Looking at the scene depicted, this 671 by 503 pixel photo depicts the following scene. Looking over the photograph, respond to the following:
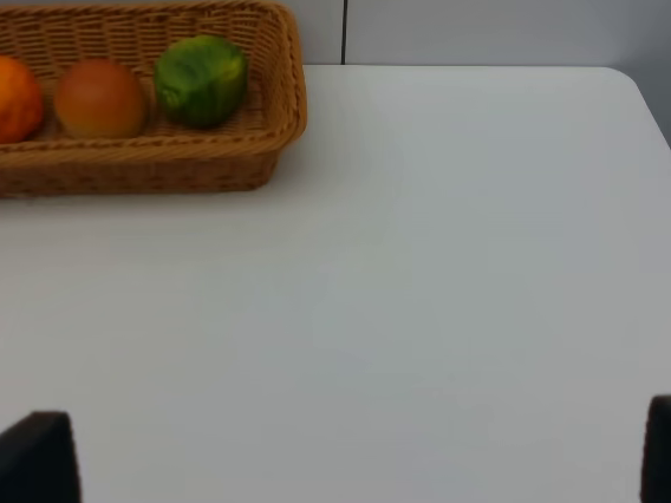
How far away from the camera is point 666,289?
1.578 ft

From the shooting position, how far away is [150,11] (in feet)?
1.85

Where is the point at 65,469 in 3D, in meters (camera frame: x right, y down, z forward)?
(-0.043, 0.035, 0.115)

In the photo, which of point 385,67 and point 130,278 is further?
point 385,67

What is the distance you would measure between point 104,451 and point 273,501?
98 millimetres

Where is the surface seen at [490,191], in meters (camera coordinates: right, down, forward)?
(0.118, -0.045, 0.543)

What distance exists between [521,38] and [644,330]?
0.29 meters

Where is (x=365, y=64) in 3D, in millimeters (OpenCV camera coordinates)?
(27, -168, 643)

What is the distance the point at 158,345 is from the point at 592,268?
294 millimetres

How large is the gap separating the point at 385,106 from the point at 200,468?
35.1 centimetres

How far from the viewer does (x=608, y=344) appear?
1.476 feet

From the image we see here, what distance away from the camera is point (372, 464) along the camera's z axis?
390 millimetres

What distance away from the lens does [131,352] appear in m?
0.44

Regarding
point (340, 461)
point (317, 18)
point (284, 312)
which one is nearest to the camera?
point (340, 461)

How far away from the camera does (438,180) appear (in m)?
0.55

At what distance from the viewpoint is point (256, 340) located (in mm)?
445

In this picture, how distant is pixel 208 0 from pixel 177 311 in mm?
261

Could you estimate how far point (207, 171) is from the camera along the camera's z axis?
0.51 m

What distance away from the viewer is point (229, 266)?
1.595 feet

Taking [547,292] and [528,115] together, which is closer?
[547,292]

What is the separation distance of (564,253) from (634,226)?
63 mm

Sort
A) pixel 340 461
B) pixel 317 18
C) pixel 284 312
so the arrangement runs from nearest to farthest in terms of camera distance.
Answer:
1. pixel 340 461
2. pixel 284 312
3. pixel 317 18

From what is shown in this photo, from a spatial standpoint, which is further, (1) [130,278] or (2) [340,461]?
(1) [130,278]
